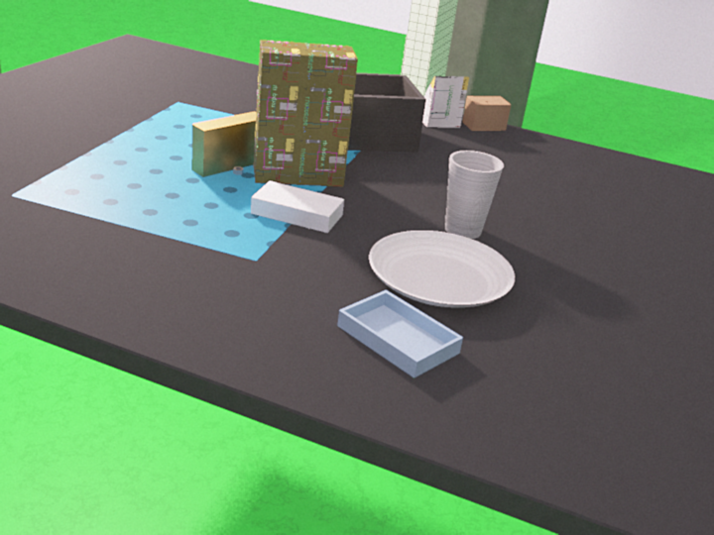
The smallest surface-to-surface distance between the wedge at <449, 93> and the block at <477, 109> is 1.5 cm.
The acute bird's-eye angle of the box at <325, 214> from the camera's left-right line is 18 deg.
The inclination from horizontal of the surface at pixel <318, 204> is 0 deg.
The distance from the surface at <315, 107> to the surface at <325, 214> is 16.5 cm.
